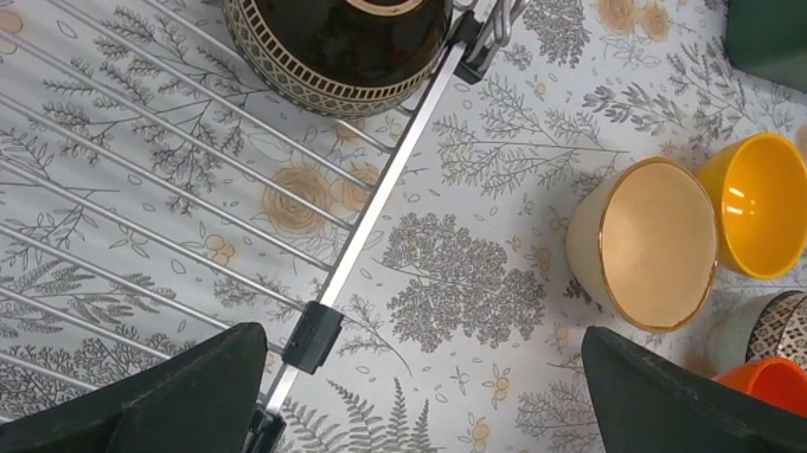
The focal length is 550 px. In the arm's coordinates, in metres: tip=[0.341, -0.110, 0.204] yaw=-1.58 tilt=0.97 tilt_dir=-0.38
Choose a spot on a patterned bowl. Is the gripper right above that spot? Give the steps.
Patterned bowl: at (337, 17)
Spot straight below the gripper: (318, 312)
Error right in the picture ≈ 0.002 m
Error up in the picture ≈ 0.121 m
Picture right, in the arm's axes = (cos(yaw), sin(yaw)) = (cos(-1.58), sin(-1.58)) = (-0.009, -1.000)
Picture up, in the arm's axes = (-sin(yaw), cos(yaw)) = (1.000, -0.009)
Move = error right * picture right + error up * picture up = 0.002 * (-0.009, -1.000) + 0.121 * (1.000, -0.009) = (0.121, -0.003) m
New position = tip + move = (0.341, -0.110) + (0.121, -0.003) = (0.462, -0.113) m
Length of the move = sqrt(0.121^2 + (-0.003)^2) = 0.121 m
Lined up (within 0.02 m)? 0.121 >= 0.02, so no
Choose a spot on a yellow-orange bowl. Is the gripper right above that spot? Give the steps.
Yellow-orange bowl: at (758, 182)
Spot straight below the gripper: (318, 312)
Error right in the picture ≈ 0.376 m
Error up in the picture ≈ 0.089 m
Picture right, in the arm's axes = (cos(yaw), sin(yaw)) = (cos(-1.58), sin(-1.58)) = (-0.009, -1.000)
Picture up, in the arm's axes = (-sin(yaw), cos(yaw)) = (1.000, -0.009)
Move = error right * picture right + error up * picture up = 0.376 * (-0.009, -1.000) + 0.089 * (1.000, -0.009) = (0.086, -0.377) m
New position = tip + move = (0.341, -0.110) + (0.086, -0.377) = (0.427, -0.487) m
Length of the move = sqrt(0.086^2 + (-0.377)^2) = 0.387 m
Lined up (within 0.02 m)? 0.387 >= 0.02, so no
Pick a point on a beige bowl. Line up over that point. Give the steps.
Beige bowl: at (640, 242)
Spot straight below the gripper: (318, 312)
Error right in the picture ≈ 0.266 m
Error up in the picture ≈ 0.039 m
Picture right, in the arm's axes = (cos(yaw), sin(yaw)) = (cos(-1.58), sin(-1.58)) = (-0.009, -1.000)
Picture up, in the arm's axes = (-sin(yaw), cos(yaw)) = (1.000, -0.009)
Move = error right * picture right + error up * picture up = 0.266 * (-0.009, -1.000) + 0.039 * (1.000, -0.009) = (0.037, -0.266) m
New position = tip + move = (0.341, -0.110) + (0.037, -0.266) = (0.378, -0.376) m
Length of the move = sqrt(0.037^2 + (-0.266)^2) = 0.269 m
Already lined up (within 0.02 m)? 0.269 >= 0.02, so no
